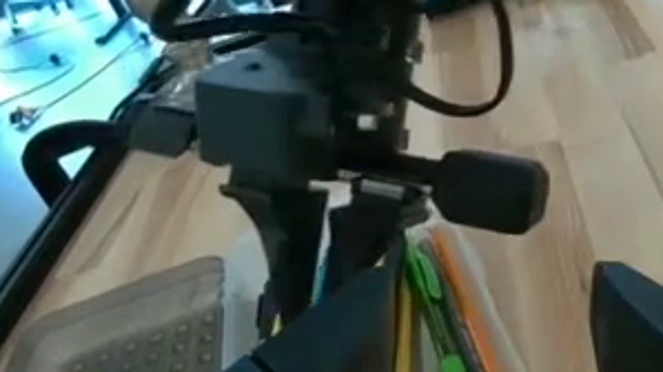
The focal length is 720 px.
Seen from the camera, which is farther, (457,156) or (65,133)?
(65,133)

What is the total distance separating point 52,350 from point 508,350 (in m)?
0.29

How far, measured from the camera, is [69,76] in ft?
13.19

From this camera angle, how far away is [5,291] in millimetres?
551

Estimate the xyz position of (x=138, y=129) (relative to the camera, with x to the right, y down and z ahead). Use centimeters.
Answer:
(-8.5, -2.6, 33.7)

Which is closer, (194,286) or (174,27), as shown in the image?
(174,27)

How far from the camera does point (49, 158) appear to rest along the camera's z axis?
2.421 ft

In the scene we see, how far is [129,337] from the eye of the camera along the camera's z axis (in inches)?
18.24

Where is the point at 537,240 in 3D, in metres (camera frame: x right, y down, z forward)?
(0.116, 0.031, 0.393)

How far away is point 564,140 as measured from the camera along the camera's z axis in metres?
0.46

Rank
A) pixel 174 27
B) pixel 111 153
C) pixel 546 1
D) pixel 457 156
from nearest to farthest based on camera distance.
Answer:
pixel 174 27 < pixel 457 156 < pixel 546 1 < pixel 111 153

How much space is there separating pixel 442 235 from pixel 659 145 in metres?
0.15

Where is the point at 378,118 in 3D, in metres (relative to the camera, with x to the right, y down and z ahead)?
(0.019, -0.026, 0.278)

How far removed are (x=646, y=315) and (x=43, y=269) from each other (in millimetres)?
567

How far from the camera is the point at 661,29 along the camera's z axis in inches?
20.67

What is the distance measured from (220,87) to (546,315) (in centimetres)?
19.7

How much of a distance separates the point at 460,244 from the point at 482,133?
168 millimetres

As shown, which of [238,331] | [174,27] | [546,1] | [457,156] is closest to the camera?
[174,27]

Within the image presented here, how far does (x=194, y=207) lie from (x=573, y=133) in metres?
0.30

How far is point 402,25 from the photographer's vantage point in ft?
0.90

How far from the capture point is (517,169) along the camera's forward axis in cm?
26.8

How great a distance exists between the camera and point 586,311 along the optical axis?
0.34 m

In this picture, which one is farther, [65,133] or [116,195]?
[65,133]
